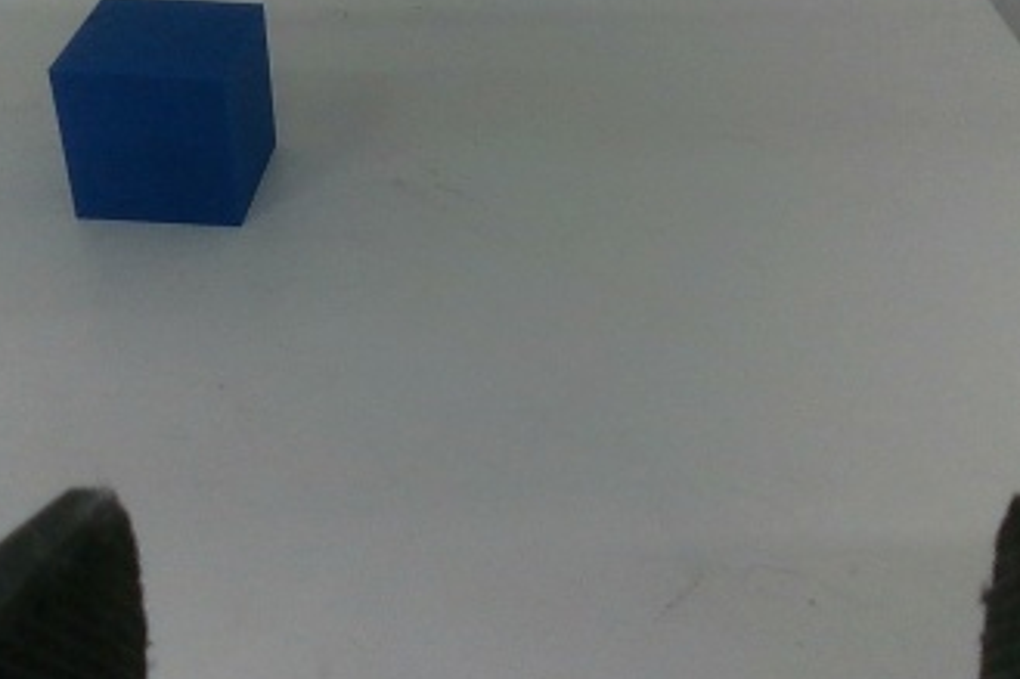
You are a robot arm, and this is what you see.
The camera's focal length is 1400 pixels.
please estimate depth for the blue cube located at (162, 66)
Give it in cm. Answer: Approx. 40.4 centimeters
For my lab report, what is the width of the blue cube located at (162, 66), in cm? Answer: Approx. 6.6 centimeters
